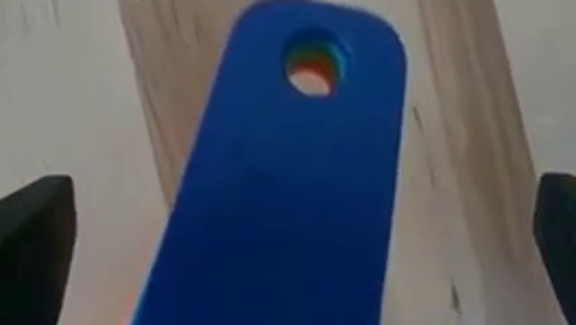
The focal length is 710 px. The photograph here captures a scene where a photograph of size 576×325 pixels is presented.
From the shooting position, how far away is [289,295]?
103 mm

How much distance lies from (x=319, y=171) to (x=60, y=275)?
0.041 m

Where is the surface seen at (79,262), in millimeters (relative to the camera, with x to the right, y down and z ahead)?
(-52, 25, 176)

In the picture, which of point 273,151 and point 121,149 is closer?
point 273,151

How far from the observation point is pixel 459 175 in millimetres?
173

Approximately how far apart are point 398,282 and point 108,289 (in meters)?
0.071

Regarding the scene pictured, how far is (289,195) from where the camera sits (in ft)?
0.350

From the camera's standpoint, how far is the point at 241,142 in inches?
4.25

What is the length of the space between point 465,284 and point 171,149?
7.8 cm

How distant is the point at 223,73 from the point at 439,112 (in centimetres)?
7.7

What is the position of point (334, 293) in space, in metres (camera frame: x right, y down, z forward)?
(0.006, 0.018, 0.104)

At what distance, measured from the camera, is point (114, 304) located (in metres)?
0.177

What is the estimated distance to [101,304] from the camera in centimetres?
17.7

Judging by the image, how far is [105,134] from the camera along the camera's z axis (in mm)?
173

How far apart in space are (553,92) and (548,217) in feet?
0.236

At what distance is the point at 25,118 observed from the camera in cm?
17.3

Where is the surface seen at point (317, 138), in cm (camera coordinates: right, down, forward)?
(0.4, -0.4, 10.8)

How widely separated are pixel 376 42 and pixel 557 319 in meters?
0.099

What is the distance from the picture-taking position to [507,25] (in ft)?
0.556

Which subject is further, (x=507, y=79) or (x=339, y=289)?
(x=507, y=79)

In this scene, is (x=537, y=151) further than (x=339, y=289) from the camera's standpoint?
Yes
